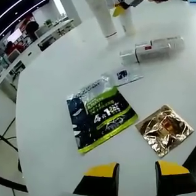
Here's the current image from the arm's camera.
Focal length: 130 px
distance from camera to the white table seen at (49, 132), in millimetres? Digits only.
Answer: 283
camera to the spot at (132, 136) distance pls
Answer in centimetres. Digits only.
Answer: 18.2
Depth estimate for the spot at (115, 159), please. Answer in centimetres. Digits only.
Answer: 17.2
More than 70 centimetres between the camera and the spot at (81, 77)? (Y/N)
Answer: N
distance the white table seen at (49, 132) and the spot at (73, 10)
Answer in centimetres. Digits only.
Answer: 290.6
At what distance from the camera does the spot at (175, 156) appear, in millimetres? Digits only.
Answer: 132
